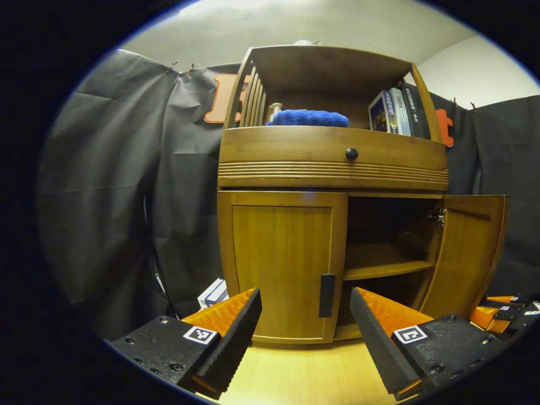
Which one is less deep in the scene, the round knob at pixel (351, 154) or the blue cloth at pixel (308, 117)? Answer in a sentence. The round knob sits closer.
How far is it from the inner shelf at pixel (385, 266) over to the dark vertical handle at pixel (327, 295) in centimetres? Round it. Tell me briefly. ~17 cm
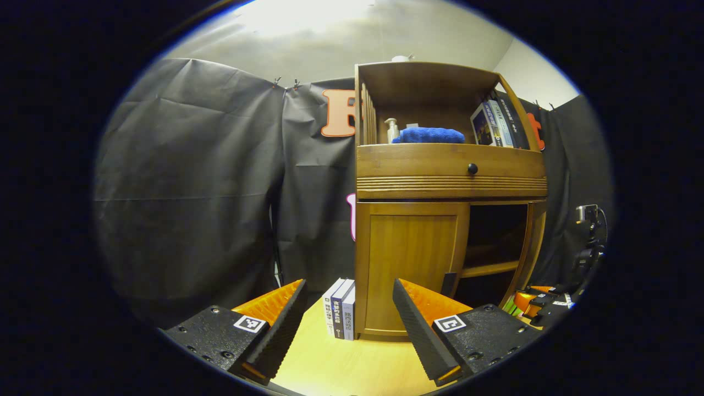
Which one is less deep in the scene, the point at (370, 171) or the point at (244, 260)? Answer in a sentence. The point at (370, 171) sits closer.
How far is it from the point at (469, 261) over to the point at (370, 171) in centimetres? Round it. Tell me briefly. ~42 cm
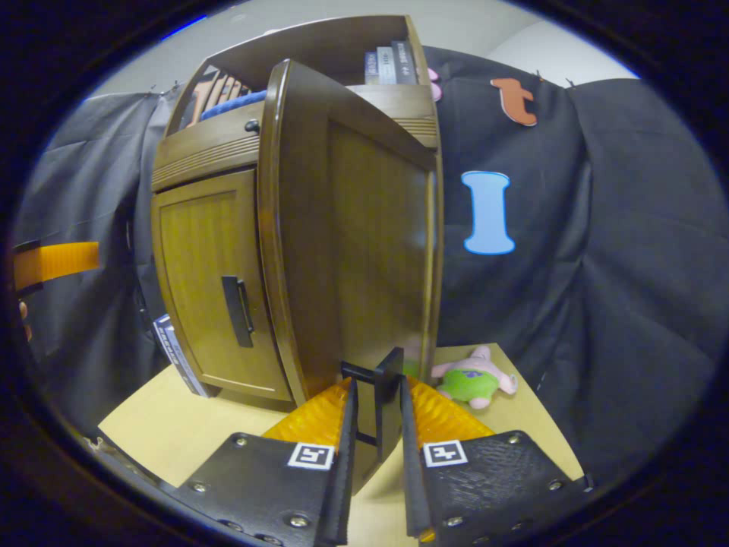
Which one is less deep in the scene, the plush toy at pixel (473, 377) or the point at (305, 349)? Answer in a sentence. The point at (305, 349) sits closer.
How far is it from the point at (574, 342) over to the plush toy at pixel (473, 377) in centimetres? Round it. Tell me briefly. ~65 cm
